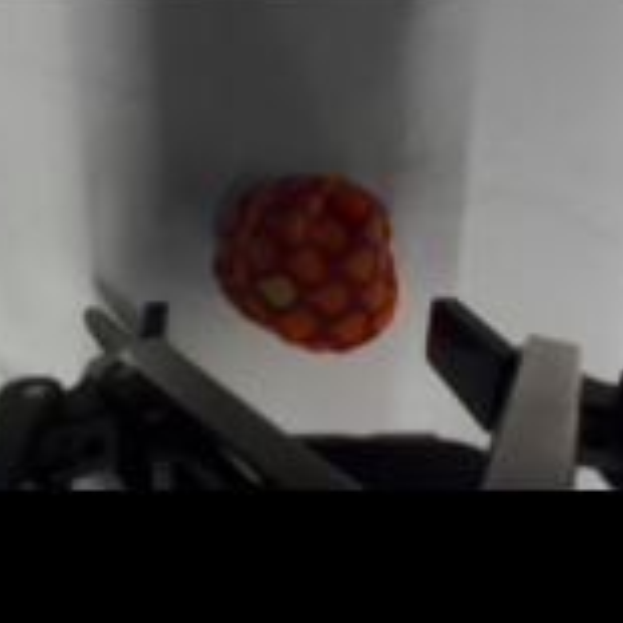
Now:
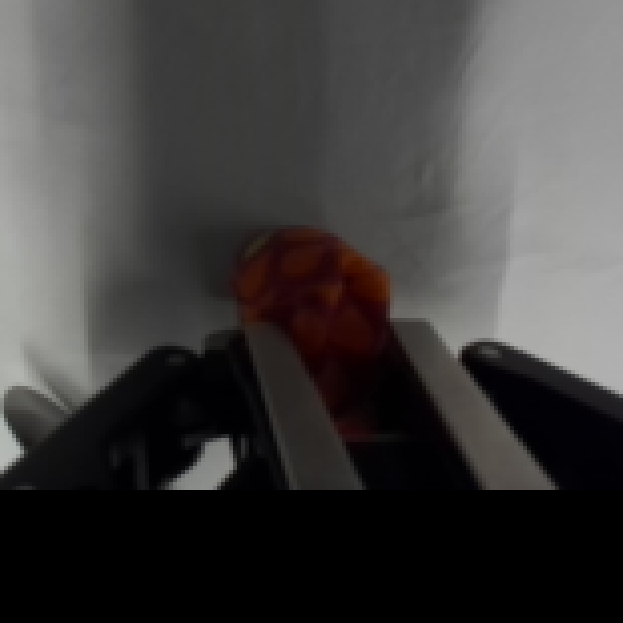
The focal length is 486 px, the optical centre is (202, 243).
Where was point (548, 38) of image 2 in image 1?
[499, 29]
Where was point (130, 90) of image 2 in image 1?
[176, 72]
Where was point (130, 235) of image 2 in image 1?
[175, 186]
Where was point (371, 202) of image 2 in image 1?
[363, 159]
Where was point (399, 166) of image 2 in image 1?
[385, 131]
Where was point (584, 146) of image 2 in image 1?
[530, 114]
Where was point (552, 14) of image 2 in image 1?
[502, 10]
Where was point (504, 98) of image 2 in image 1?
[466, 76]
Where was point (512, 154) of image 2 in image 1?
[473, 121]
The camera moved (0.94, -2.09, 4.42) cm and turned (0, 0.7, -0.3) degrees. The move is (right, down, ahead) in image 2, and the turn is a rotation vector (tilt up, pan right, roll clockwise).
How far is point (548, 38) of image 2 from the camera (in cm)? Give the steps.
Same point in image 1: (499, 29)
Lens distortion: small
Without the rotation = (499, 29) rotated by (0, -0.7, 0.3) degrees = (492, 32)
Parallax in x = 492 - 548 = -56 px
Pixels from centre = 492 - 202 = 290 px
Depth = (focal length * move right - pixels from centre * move ahead) / parallax = (486 * 0.94 - 290 * 4.42) / (-56) = (456.84 - 1281.8) / (-56) = -824.96 / (-56) = 14.7 cm
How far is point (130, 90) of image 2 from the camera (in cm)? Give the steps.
Same point in image 1: (176, 72)
Lens distortion: small
Without the rotation = (176, 72) rotated by (0, -0.7, 0.3) degrees = (171, 72)
Parallax in x = 171 - 130 = 41 px
Pixels from centre = 171 - 202 = -31 px
Depth = (focal length * move right - pixels from centre * move ahead) / parallax = (486 * 0.94 - (-31) * 4.42) / 41 = (456.84 - (-137.02)) / 41 = 593.86 / 41 = 14.5 cm
